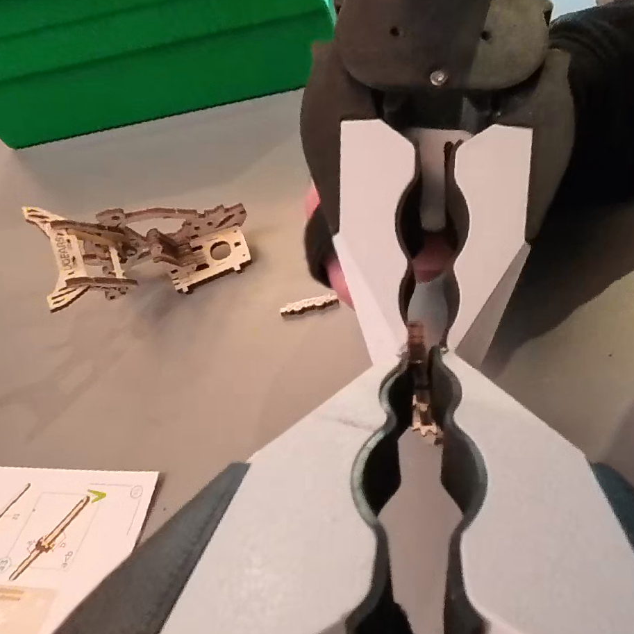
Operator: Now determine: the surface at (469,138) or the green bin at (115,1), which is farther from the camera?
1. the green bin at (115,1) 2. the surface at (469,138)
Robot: 1
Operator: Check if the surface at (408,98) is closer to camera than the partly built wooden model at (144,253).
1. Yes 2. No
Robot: 1
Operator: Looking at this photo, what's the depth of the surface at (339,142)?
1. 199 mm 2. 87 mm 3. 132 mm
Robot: 1
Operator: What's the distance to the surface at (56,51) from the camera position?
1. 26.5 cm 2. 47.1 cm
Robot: 2
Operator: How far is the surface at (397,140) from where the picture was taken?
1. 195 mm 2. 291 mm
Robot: 1
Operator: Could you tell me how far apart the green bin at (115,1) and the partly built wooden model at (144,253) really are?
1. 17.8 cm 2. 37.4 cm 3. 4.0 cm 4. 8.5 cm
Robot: 1
